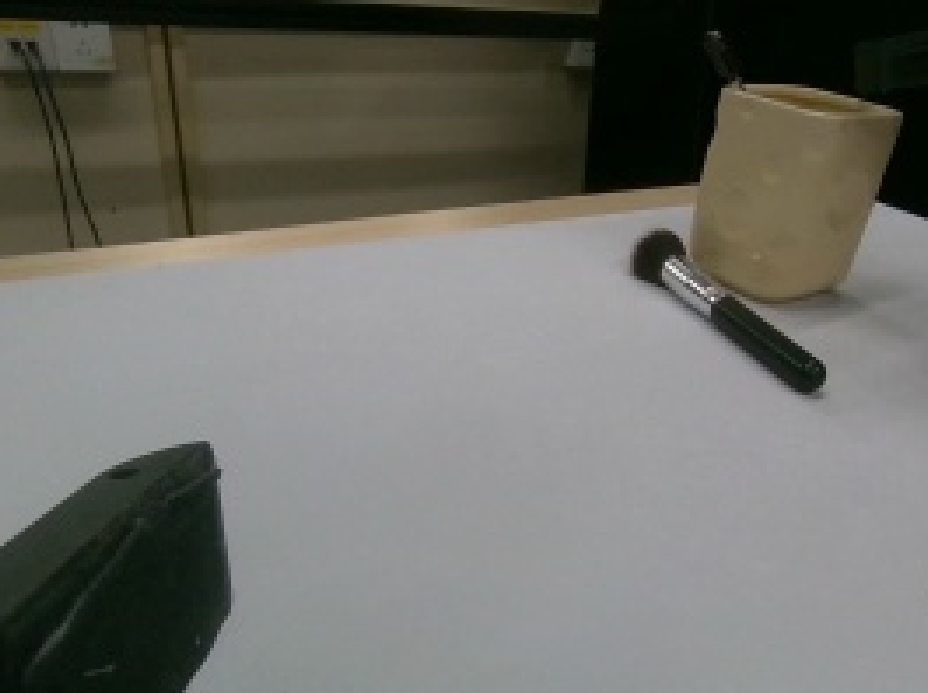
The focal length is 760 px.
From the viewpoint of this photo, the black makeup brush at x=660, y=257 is 45 cm away.
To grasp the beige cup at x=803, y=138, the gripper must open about 9 cm.
